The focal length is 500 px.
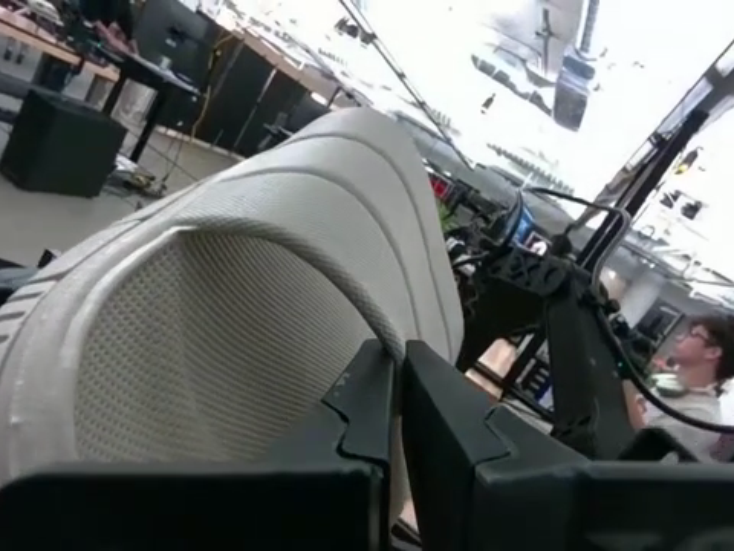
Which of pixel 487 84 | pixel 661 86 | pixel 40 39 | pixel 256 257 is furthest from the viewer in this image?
pixel 487 84

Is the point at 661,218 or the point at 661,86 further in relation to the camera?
the point at 661,218

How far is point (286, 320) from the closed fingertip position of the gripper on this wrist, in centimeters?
3.4

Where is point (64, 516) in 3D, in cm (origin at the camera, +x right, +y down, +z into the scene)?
(-2.1, 1.6, 3.3)

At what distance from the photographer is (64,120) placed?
3.07 metres

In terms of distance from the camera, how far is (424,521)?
81 mm

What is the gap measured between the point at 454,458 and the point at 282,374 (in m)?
0.07

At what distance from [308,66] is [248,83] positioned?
63.5 cm

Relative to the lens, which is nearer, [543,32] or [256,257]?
[256,257]

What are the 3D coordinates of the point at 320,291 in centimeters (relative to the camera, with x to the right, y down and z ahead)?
(-1.2, 0.4, 12.9)

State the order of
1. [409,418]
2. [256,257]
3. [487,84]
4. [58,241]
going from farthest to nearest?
[487,84] → [58,241] → [256,257] → [409,418]

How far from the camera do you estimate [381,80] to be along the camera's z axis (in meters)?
4.95

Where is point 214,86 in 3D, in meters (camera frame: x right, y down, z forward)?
(-1.505, -1.865, 4.862)

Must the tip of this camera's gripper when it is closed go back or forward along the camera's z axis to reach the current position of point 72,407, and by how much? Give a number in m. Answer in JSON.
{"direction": "back", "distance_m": 0.029}

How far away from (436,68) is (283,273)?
5.09 m

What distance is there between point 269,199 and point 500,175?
16.219ft

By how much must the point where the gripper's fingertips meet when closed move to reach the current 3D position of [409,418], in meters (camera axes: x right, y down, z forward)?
(-0.001, 0.005, -0.022)

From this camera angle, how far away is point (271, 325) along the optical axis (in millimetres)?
123

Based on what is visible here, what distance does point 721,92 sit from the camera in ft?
6.80

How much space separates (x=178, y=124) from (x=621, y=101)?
3.80 m

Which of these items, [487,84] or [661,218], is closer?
[661,218]

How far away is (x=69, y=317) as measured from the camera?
0.274 ft

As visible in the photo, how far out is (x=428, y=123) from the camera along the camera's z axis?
16.051 ft

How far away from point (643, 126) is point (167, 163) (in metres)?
4.11

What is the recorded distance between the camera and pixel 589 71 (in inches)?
154.34

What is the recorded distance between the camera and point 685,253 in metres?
4.04

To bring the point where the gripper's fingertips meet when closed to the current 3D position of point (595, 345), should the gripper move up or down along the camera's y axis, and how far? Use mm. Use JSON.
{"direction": "down", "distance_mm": 43}
